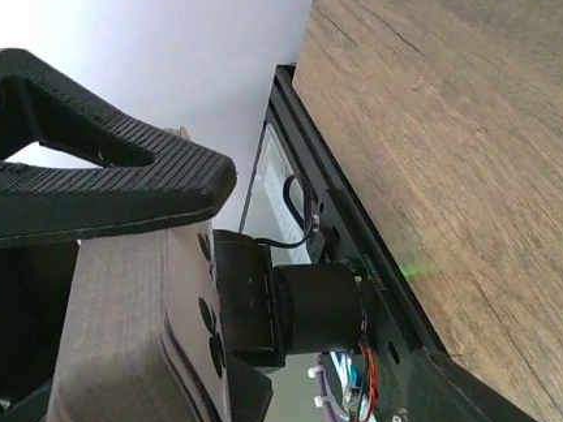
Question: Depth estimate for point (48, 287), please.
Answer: 15.0 centimetres.

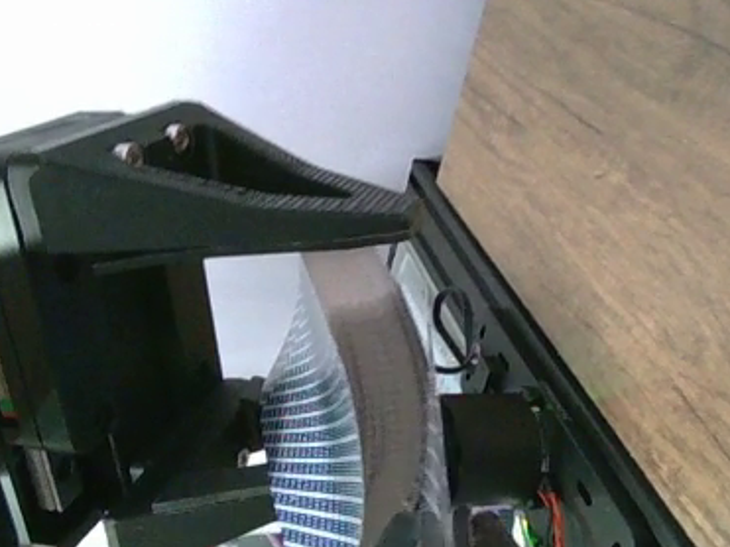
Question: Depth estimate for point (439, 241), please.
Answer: 60.3 centimetres.

